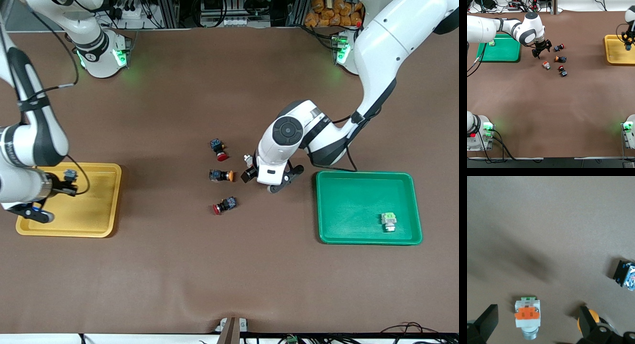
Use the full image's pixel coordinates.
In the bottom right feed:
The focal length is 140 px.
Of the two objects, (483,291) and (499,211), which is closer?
(499,211)

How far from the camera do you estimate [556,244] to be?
0.646 feet

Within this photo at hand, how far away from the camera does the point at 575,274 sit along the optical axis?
0.213 meters

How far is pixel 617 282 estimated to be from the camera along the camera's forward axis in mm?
206

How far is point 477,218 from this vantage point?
0.181m

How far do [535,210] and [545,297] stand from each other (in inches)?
5.23

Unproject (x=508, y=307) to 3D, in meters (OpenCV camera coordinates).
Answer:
(-0.070, 0.077, 0.223)

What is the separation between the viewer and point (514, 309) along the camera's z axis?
0.739 ft

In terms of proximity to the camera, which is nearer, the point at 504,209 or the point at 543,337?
the point at 504,209

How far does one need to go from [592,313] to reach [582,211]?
0.149 m

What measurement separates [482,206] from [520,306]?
145 millimetres

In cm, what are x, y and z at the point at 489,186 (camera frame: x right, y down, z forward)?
(-7.7, -9.3, 17.1)

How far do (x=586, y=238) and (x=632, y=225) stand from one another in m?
0.066

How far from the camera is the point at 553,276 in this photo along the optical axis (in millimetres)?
212

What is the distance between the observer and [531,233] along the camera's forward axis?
191 millimetres

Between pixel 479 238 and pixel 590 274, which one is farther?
pixel 590 274

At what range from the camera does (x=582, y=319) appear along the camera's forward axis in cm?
13.5
